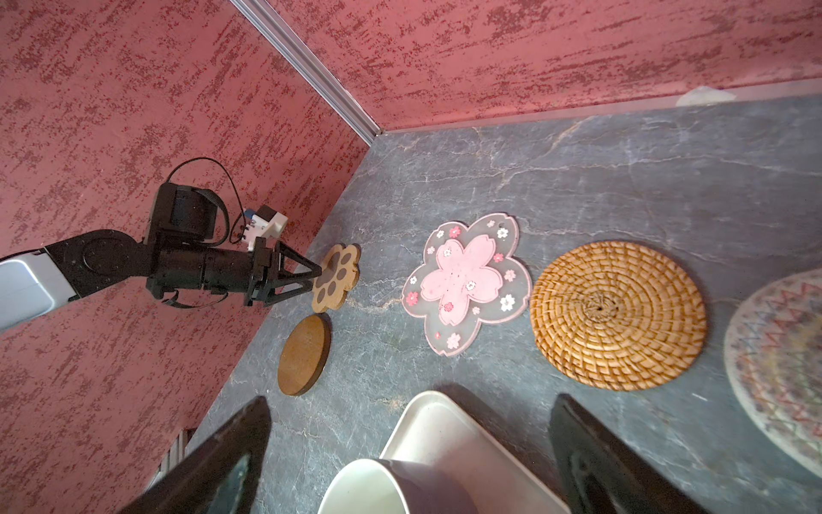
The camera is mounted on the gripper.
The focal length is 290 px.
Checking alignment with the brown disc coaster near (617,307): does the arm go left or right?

right

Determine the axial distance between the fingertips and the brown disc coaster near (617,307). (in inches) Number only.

4.2

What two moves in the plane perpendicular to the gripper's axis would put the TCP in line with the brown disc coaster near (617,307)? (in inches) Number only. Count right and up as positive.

(6.2, -1.7)

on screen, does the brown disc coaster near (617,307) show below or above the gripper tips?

above

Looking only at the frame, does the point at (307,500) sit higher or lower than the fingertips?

lower

